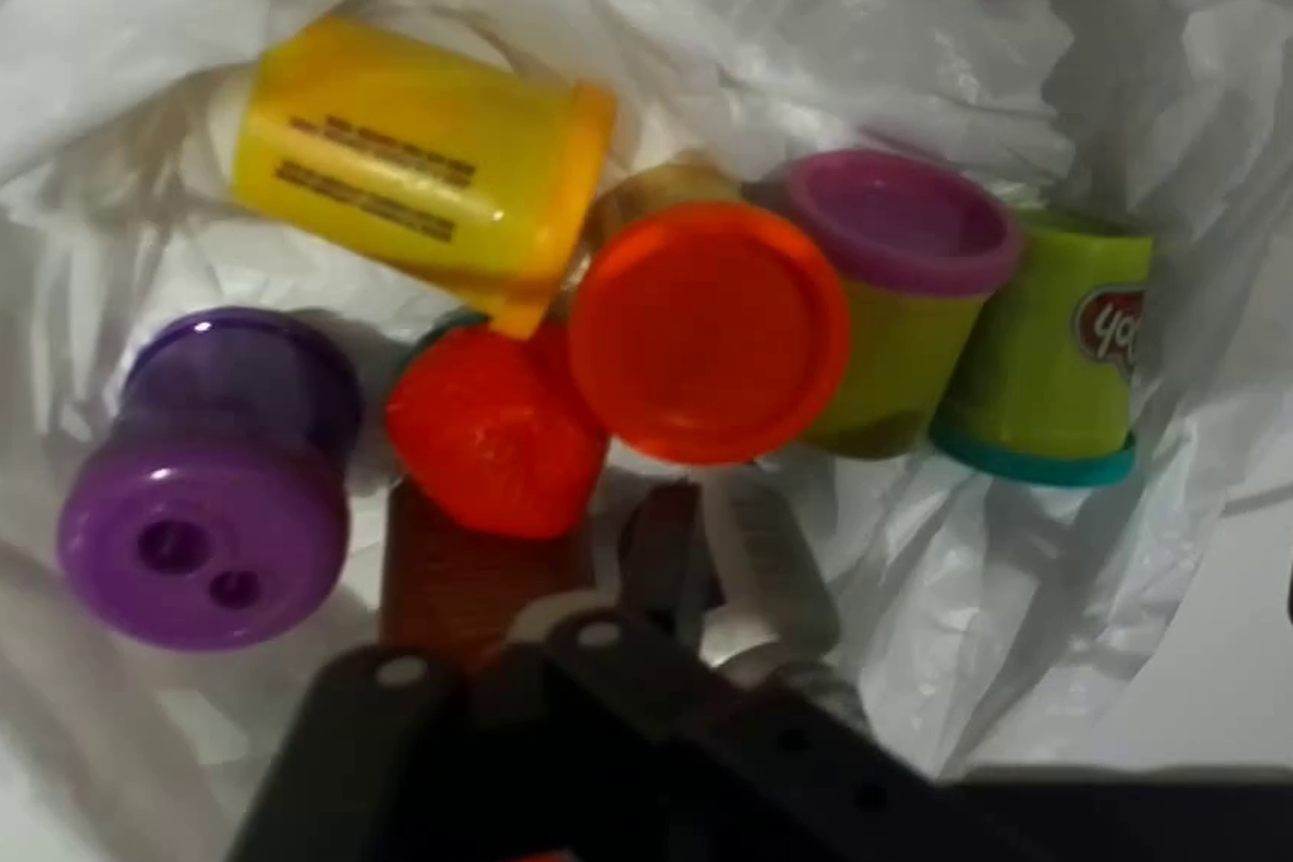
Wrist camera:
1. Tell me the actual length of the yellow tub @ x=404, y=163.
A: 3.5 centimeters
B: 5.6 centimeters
B
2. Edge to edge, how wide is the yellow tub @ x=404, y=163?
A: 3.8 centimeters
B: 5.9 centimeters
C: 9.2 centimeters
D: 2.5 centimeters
A
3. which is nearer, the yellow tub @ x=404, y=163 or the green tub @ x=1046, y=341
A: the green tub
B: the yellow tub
B
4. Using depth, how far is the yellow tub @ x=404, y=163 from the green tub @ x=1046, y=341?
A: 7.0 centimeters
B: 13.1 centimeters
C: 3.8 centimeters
B
